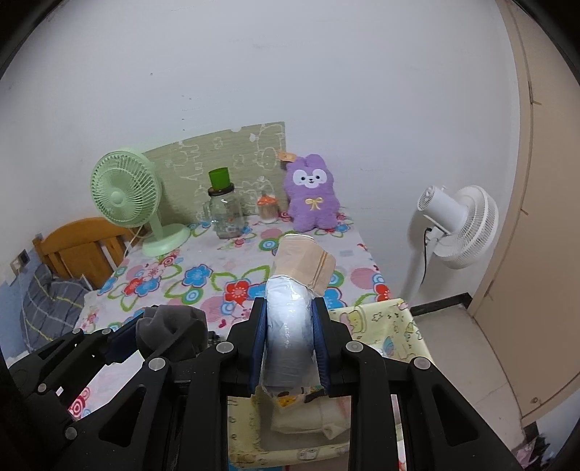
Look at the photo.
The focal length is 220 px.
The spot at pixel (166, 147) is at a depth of fifty-eight centimetres.
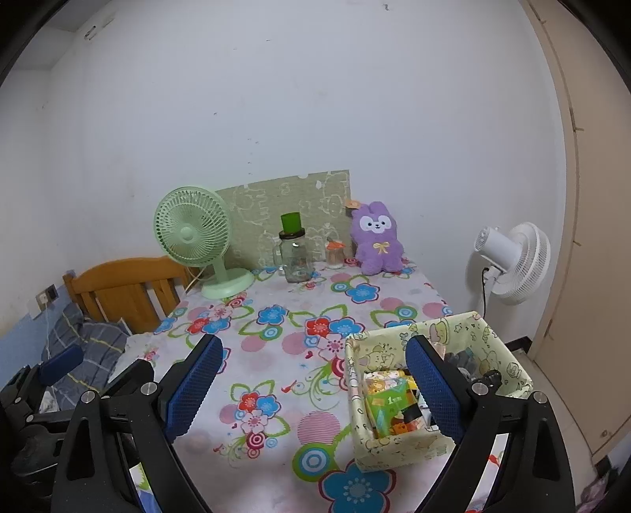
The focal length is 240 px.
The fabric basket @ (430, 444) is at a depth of sixteen centimetres.
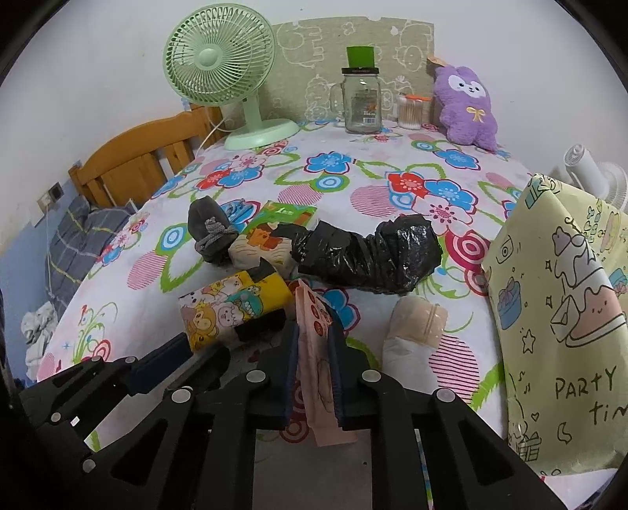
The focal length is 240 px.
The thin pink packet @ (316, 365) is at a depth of eleven centimetres.
